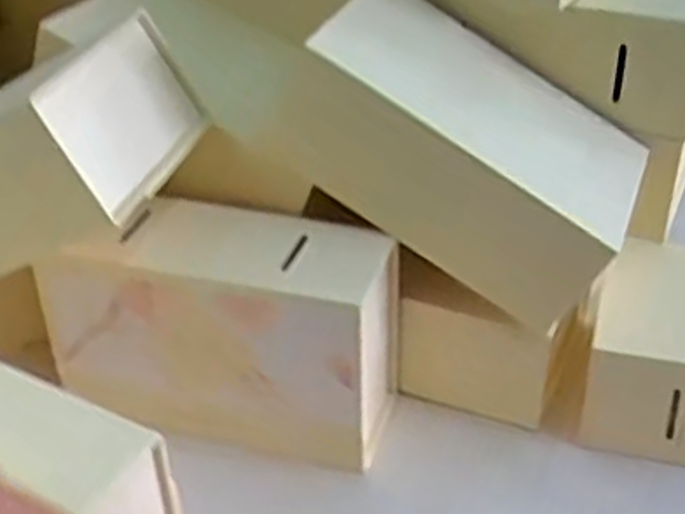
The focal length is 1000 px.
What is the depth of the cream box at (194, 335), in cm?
47.1
